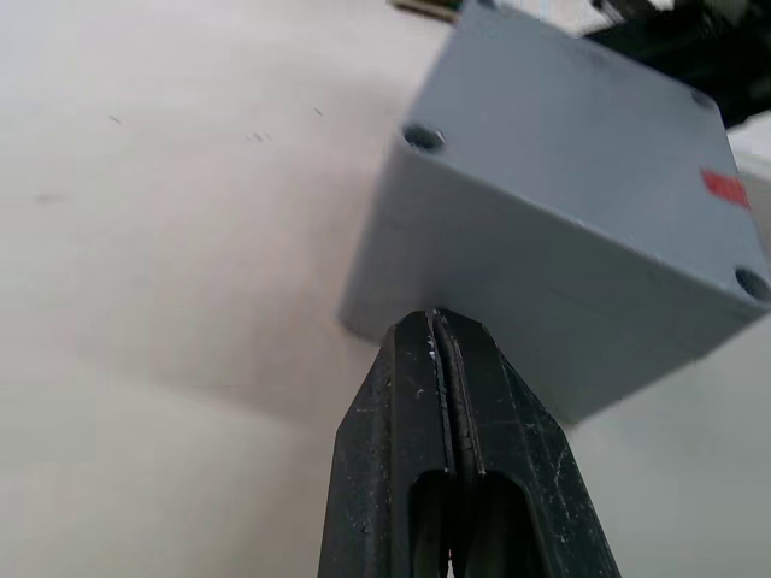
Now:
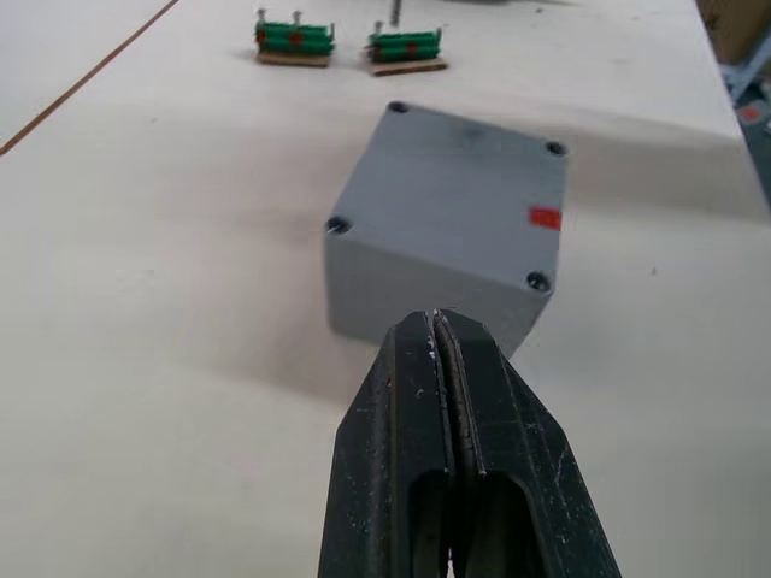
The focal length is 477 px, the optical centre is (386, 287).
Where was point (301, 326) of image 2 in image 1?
[296, 316]
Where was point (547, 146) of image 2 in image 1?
[694, 97]
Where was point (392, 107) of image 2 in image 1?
[476, 5]
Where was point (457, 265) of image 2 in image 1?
[626, 238]
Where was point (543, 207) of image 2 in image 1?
[719, 173]
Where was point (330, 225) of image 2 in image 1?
[401, 140]
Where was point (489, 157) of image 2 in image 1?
[625, 93]
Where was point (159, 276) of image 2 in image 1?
[73, 210]
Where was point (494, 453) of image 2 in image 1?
on the gripper
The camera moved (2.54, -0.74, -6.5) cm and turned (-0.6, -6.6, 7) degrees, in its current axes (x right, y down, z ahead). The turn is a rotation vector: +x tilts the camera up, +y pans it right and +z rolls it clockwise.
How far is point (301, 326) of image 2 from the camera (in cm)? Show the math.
Same point in image 1: (296, 316)
Lens distortion: small
Without the rotation = (296, 316) rotated by (0.6, 6.6, -7) degrees = (356, 318)
Parallax in x = 356 − 301 = 55 px
Pixels from centre = 356 − 386 = -30 px
Depth = (focal length × move right − pixels from centre × move ahead) / parallax = (477 × 2.54 − (-30) × (-6.5)) / 55 = (1211.58 − 195) / 55 = 1016.58 / 55 = 18.5 cm
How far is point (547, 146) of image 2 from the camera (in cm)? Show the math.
Same point in image 1: (694, 97)
Lens distortion: small
Without the rotation = (694, 97) rotated by (0.6, 6.6, -7) degrees = (751, 32)
Parallax in x = 751 − 547 = 204 px
Pixels from centre = 751 − 386 = 365 px
Depth = (focal length × move right − pixels from centre × move ahead) / parallax = (477 × 2.54 − 365 × (-6.5)) / 204 = (1211.58 − (-2372.5)) / 204 = 3584.08 / 204 = 17.6 cm
